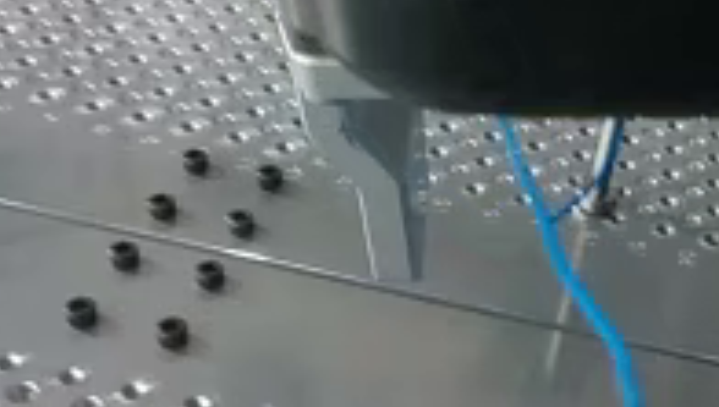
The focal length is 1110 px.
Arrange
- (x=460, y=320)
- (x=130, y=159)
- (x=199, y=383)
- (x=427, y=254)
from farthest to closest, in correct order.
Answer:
(x=130, y=159) → (x=427, y=254) → (x=460, y=320) → (x=199, y=383)

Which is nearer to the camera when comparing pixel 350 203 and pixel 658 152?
pixel 350 203

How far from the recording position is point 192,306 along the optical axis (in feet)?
1.28

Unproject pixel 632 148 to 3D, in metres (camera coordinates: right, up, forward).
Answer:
(0.121, 0.024, 0.485)

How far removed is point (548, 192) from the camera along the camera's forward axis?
1.494ft

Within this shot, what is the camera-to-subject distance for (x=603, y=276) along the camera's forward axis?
415 millimetres

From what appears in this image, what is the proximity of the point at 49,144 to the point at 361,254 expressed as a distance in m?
0.13

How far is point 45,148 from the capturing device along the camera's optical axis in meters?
0.46

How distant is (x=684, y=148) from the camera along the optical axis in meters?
0.49

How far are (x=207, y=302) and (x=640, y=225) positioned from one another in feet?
0.56

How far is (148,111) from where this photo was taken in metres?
0.48

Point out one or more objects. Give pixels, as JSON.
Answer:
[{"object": "blue cable", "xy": [621, 364]}]

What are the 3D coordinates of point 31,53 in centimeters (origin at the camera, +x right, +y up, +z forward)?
(-14.0, 6.5, 51.1)

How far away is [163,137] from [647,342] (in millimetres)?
211

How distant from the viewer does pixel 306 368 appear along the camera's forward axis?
37.1cm

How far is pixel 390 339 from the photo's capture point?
1.259ft

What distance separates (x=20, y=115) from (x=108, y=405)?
16.3cm

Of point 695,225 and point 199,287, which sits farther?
point 695,225
